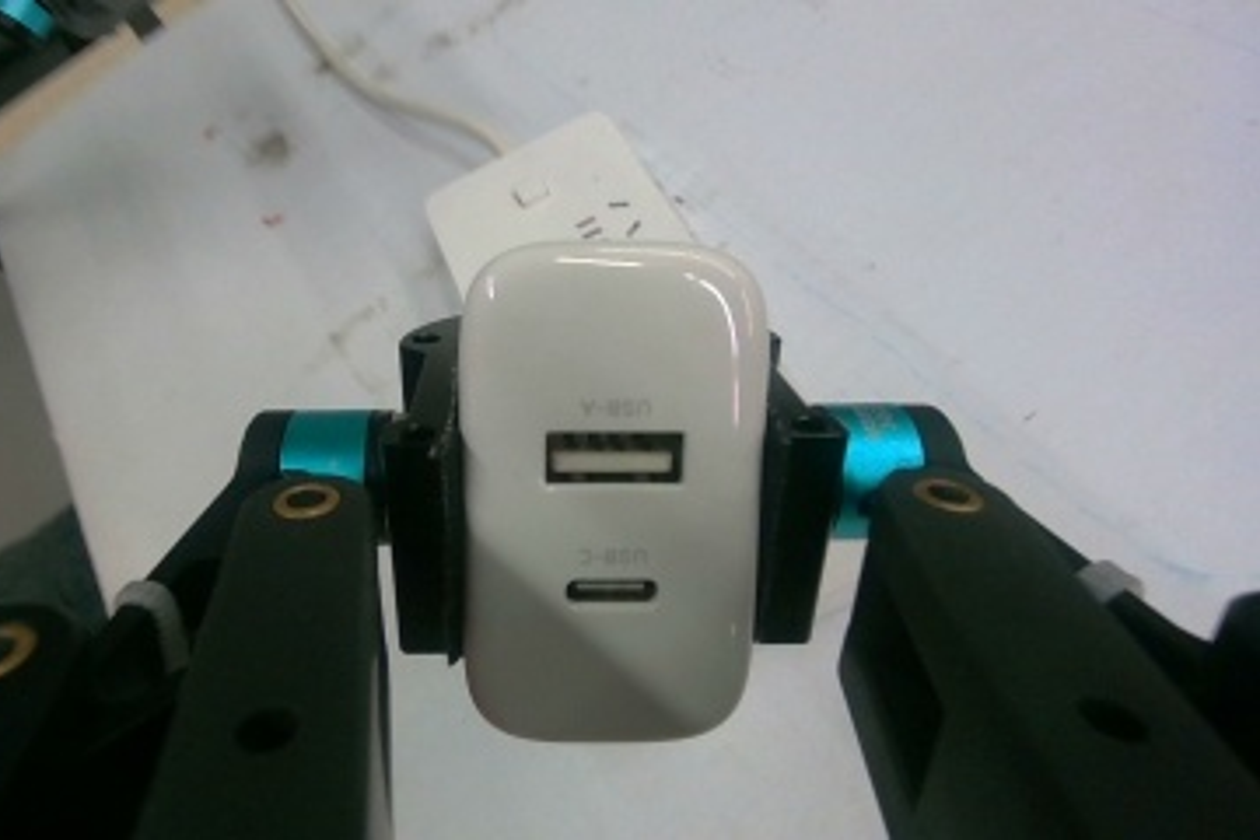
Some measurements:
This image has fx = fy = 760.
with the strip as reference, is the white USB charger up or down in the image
down
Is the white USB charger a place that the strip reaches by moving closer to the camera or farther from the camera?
closer
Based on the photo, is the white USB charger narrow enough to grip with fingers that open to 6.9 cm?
yep
